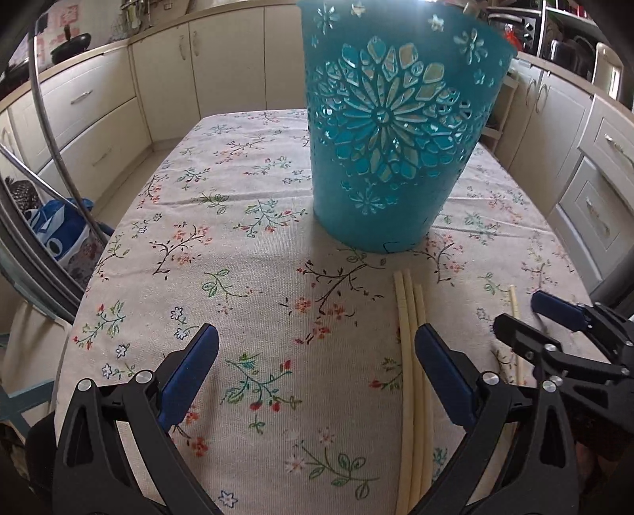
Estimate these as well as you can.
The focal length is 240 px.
How far away from the viewer does the surface at (440, 435) sit?
[1] 13.7 cm [2] 20.7 cm [3] 9.1 cm [4] 6.1 cm
Answer: [3]
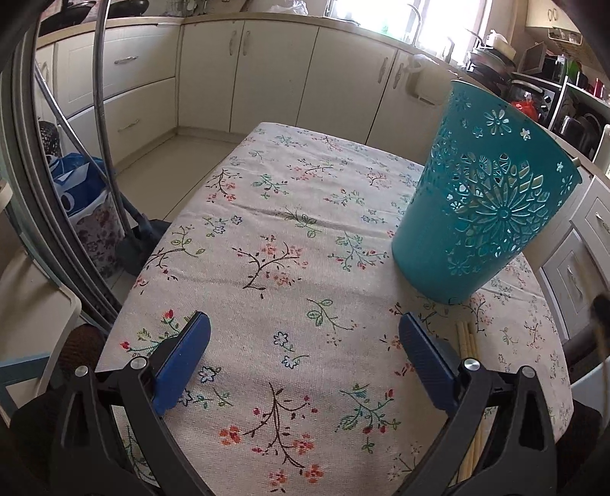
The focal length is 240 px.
How far away from the viewer does the surface at (241, 248) sit?
[1] 27.8 cm [2] 45.6 cm [3] 16.9 cm [4] 74.8 cm
Answer: [3]
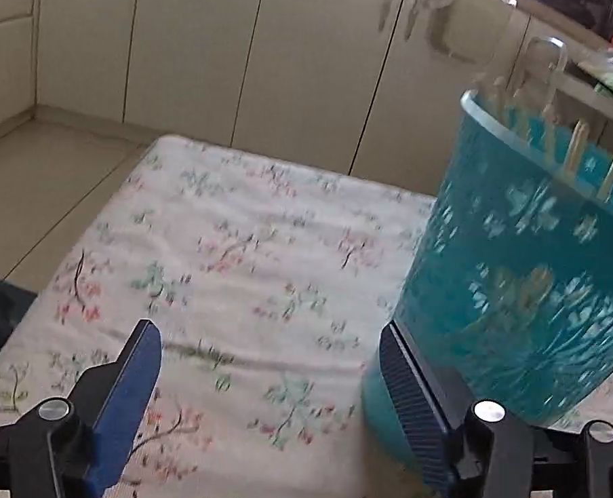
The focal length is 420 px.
How far away from the viewer does the surface at (546, 460) sit?
[1] 28.6 cm [2] 6.6 cm [3] 3.2 cm [4] 13.7 cm
Answer: [2]
